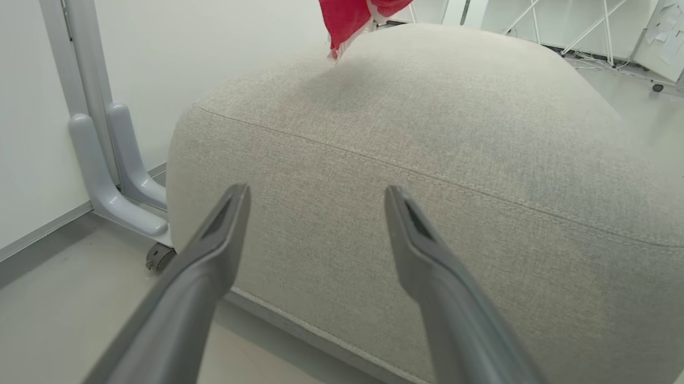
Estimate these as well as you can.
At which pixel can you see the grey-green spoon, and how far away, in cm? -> not visible
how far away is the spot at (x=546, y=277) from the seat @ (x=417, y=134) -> approximately 15 cm
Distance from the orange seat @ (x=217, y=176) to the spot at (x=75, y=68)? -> not found
